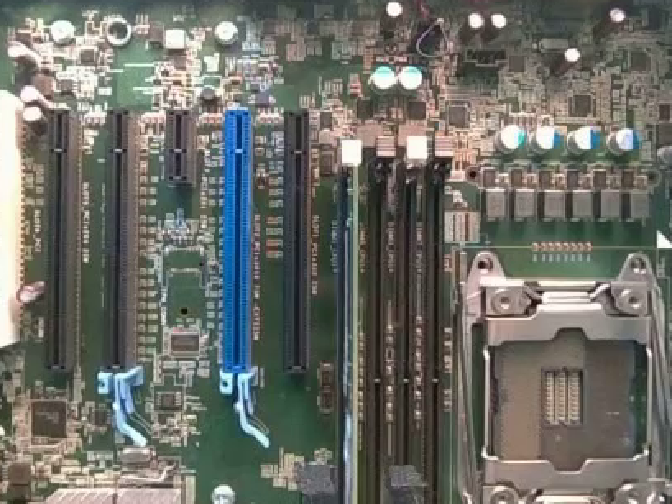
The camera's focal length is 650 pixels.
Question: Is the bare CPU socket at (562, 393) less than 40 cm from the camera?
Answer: Yes

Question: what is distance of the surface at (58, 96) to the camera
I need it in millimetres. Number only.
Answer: 230

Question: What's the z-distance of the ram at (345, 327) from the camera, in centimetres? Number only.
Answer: 23.1

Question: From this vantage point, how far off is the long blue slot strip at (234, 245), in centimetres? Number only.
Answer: 22.4

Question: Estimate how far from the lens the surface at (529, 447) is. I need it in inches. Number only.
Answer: 9.2

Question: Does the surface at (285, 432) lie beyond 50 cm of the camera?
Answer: No

